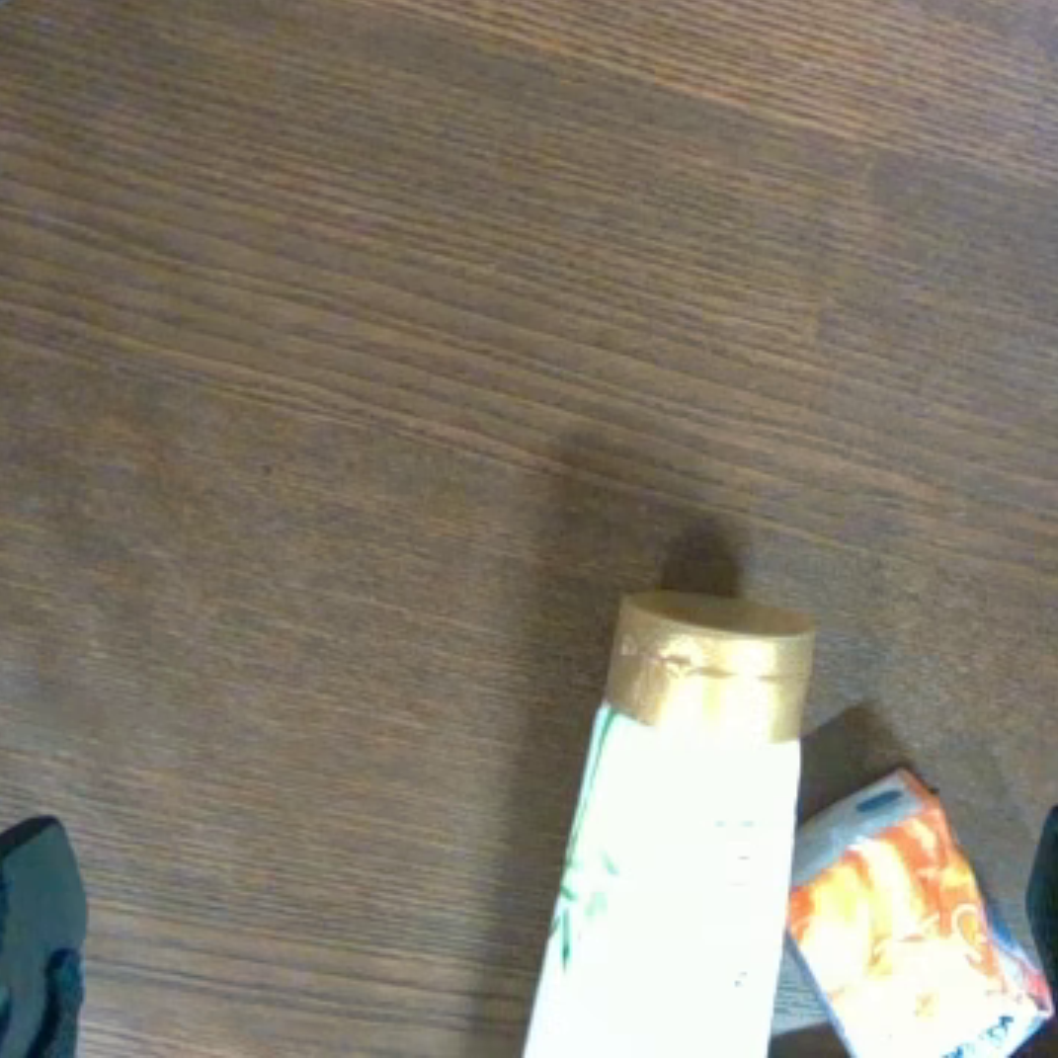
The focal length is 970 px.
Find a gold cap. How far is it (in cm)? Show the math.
Location: (709, 674)
Endpoints: (616, 649), (809, 682)
Apparent span = sqrt((809 - 616)^2 + (682 - 649)^2) = 196 px
Real span: about 4.5 cm
Distance from the camera = focal length * real span / apparent span = 970 * 4.5 / 196 = 22.3 cm
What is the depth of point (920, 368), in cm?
25.9
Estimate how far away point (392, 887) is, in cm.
26.4
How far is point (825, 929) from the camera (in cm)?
24.4
